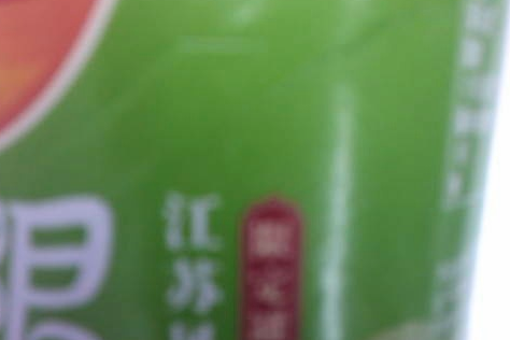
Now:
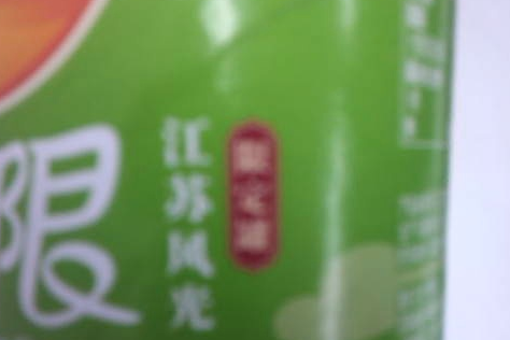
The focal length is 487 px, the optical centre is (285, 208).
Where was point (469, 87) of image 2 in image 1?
out of view
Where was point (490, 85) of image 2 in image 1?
out of view
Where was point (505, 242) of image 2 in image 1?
out of view
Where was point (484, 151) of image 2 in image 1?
out of view
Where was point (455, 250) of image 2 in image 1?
out of view
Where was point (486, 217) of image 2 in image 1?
out of view
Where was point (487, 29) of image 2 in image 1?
out of view
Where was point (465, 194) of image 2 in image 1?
out of view
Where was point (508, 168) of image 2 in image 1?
out of view
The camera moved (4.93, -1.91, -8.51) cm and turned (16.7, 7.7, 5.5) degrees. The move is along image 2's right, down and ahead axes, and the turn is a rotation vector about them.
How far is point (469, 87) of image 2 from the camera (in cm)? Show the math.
In image 1: out of view, so can't triangulate
Estimated depth ≈ 30.7 cm
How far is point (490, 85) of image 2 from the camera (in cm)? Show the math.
In image 1: out of view, so can't triangulate
Estimated depth ≈ 30.8 cm
